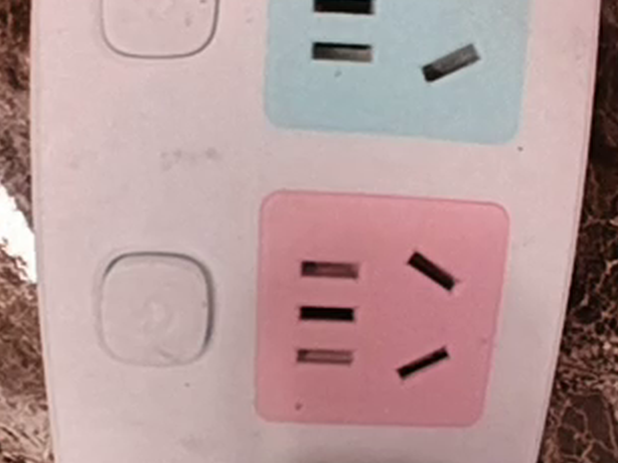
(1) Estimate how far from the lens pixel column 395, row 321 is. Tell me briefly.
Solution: Maybe 9.5 centimetres.
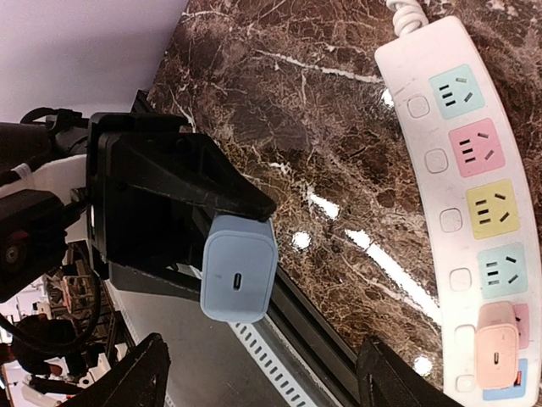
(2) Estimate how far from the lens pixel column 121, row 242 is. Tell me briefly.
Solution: Maybe 14.5 centimetres.
